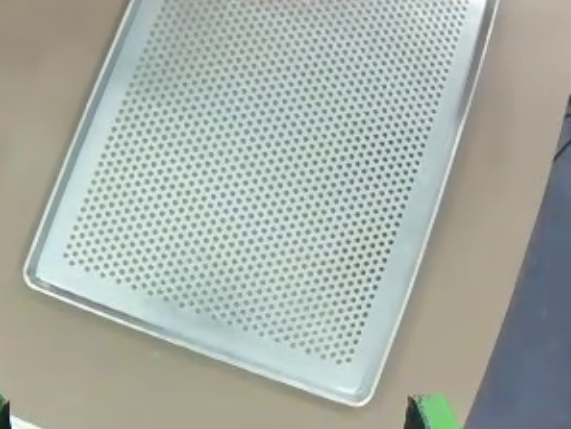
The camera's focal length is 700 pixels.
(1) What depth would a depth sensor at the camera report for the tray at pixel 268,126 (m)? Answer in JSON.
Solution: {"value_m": 0.582}
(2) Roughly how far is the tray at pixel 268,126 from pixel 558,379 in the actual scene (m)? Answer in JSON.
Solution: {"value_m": 1.258}
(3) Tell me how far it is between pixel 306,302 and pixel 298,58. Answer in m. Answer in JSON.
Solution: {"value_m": 0.207}
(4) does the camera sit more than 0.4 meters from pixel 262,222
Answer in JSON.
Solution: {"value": true}
